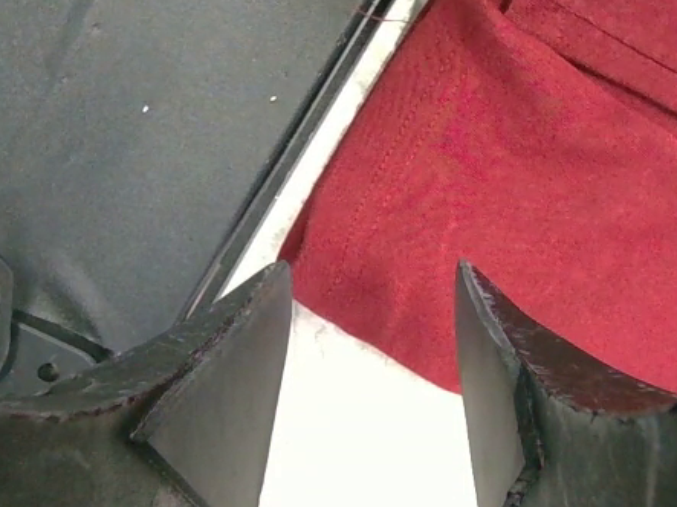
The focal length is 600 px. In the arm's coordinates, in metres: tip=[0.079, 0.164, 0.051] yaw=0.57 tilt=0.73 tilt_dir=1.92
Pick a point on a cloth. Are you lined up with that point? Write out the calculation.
Cloth: at (615, 119)
Spot straight below the gripper: (349, 240)
Offset right in the picture ≈ 0.089 m
Offset up in the picture ≈ 0.038 m
Picture right, in the arm's axes = (cos(yaw), sin(yaw)) = (cos(0.57), sin(0.57)) = (0.842, 0.540)
Picture up, in the arm's axes = (-sin(yaw), cos(yaw)) = (-0.540, 0.842)
Move = offset right × picture right + offset up × picture up = 0.089 × (0.842, 0.540) + 0.038 × (-0.540, 0.842) = (0.054, 0.080) m
Target = tip + move = (0.079, 0.164) + (0.054, 0.080) = (0.133, 0.244) m
Distance to move = √(0.054² + 0.080²) = 0.097 m
Lined up (within 0.02 m)? 0.097 ≥ 0.02, so no
